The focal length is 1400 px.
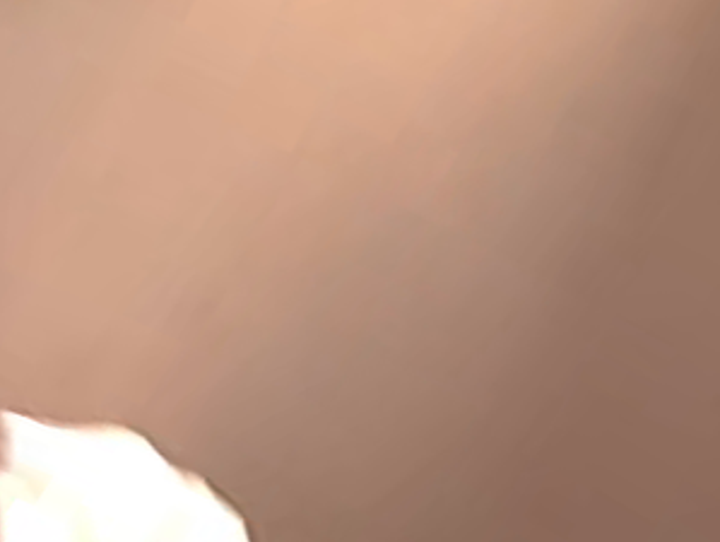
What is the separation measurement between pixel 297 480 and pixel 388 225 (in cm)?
43.2

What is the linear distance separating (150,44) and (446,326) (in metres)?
0.634

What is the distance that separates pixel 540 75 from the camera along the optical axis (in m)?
2.119

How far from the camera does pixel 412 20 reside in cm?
204.6

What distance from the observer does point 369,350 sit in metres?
2.238

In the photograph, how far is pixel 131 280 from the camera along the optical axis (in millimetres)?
2127

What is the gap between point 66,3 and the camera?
197.9 cm

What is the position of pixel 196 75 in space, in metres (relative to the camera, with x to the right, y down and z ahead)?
(-0.230, -0.277, 2.046)

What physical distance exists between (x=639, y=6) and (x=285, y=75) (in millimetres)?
540

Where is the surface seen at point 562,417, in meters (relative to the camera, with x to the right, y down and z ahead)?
(0.331, 0.241, 2.264)

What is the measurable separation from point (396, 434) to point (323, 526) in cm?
18.5

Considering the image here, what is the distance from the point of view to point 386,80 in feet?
6.861

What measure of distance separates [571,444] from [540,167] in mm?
457

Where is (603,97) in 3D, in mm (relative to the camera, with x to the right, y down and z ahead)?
(376, -269, 2144)

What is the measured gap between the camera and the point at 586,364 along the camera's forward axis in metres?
2.248

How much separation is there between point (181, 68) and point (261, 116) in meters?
0.131

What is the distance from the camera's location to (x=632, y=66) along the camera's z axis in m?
2.125

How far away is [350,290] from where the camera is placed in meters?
2.208
